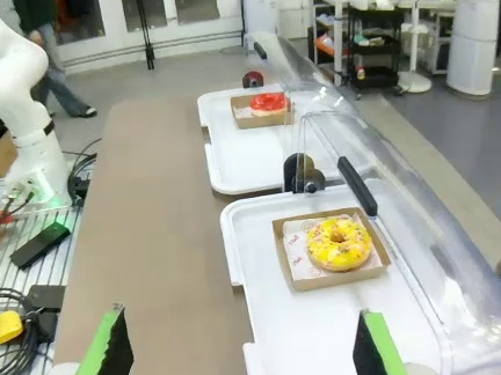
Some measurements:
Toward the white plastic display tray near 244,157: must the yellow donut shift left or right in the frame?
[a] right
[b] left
[b]
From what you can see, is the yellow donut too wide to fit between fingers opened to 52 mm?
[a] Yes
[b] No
[a]
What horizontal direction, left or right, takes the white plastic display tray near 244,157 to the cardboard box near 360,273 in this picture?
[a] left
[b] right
[b]
